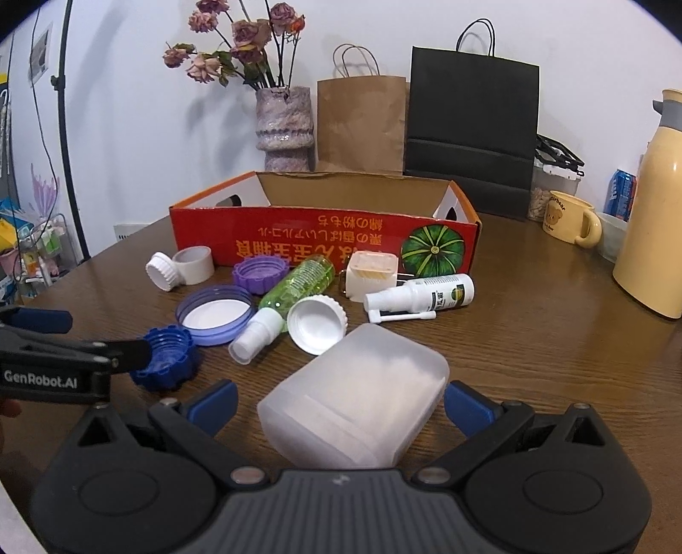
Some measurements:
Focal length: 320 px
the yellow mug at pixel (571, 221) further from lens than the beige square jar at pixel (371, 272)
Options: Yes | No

Yes

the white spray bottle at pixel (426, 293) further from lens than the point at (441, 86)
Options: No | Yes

No

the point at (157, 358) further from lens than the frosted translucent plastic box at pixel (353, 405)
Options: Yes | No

Yes

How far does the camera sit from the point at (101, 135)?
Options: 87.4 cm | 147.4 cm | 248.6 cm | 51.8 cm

87.4 cm

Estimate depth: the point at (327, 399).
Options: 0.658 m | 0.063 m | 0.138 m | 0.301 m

0.138 m

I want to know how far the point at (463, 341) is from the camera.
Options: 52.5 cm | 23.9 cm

23.9 cm

